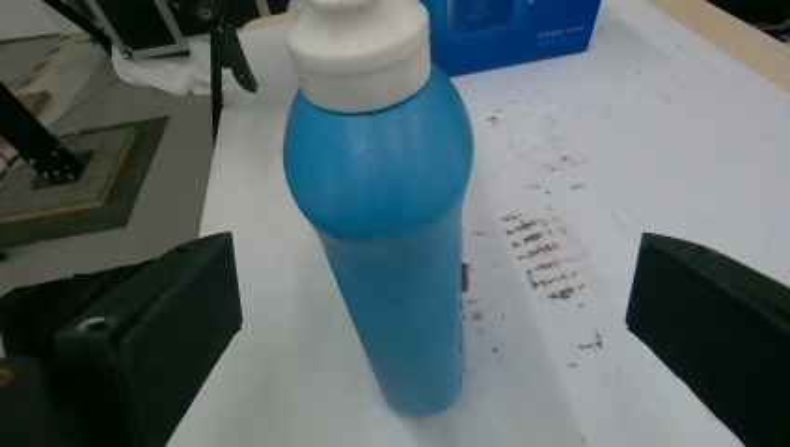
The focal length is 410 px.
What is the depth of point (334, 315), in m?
0.26
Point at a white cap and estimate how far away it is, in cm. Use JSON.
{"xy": [358, 40], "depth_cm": 8.0}
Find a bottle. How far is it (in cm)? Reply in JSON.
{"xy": [377, 153], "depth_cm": 9.1}
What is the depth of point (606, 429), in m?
0.20
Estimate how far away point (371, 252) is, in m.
0.10
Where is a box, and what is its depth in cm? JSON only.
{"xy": [489, 32], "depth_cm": 38.4}
